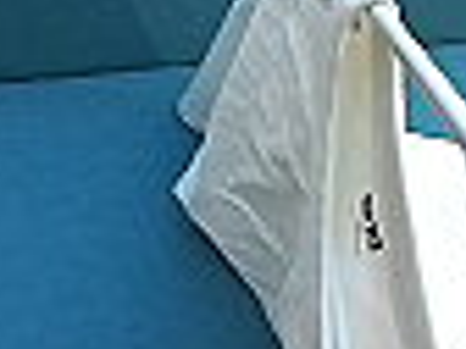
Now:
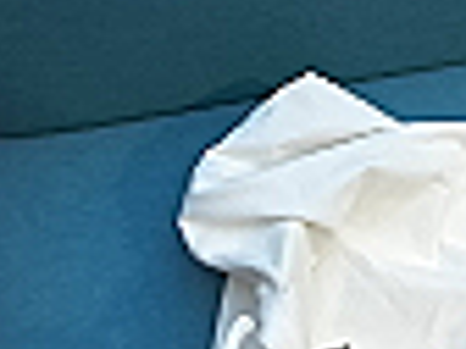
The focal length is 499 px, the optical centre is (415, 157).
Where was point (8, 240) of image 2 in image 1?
out of view
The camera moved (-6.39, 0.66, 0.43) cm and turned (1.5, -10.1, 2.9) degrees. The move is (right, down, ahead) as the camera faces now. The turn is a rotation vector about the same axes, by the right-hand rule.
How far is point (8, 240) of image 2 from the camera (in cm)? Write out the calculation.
Match in image 1: out of view, so can't triangulate
Depth ~ 38.4 cm
